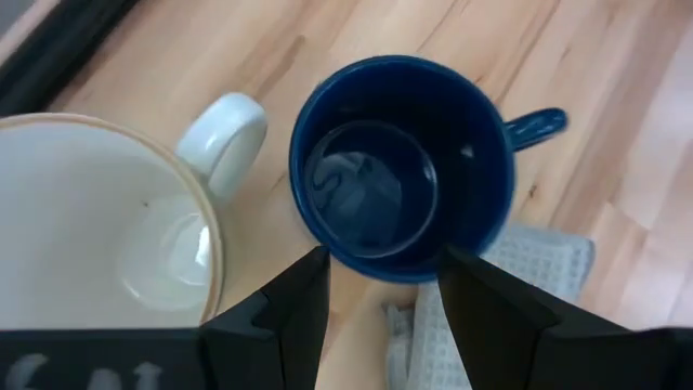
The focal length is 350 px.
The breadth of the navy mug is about 0.104 m.
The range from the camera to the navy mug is 0.214 m.
